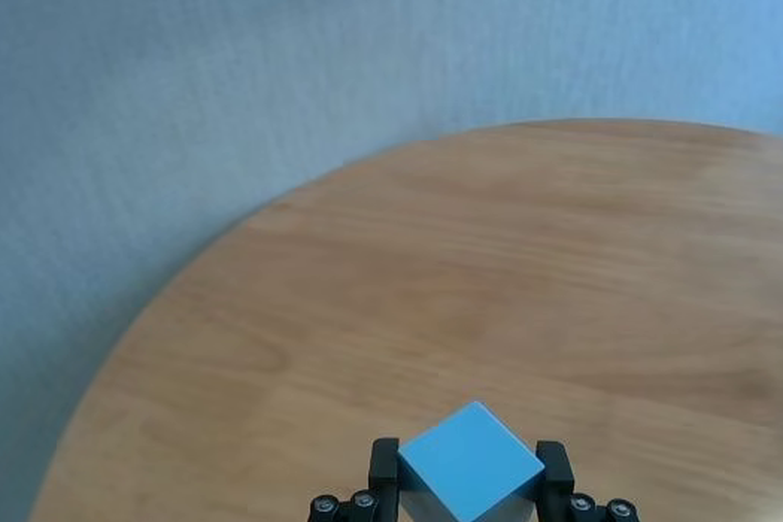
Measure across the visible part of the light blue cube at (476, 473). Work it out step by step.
Real size ~ 3.9 cm
Edge pixels: (416, 521), (519, 440)
Apparent size = sqrt((519 - 416)**2 + (521 - 440)**2) = 131 px
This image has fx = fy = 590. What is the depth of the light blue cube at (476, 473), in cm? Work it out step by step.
Depth = focal length * real size / apparent size = 590 * 3.9 / 131 = 17.6 cm
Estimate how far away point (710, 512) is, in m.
0.24
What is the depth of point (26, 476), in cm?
41.1
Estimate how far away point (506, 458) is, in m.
0.16
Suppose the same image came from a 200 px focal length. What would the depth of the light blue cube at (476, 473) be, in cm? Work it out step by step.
Depth = focal length * real size / apparent size = 200 * 3.9 / 131 = 6.0 cm
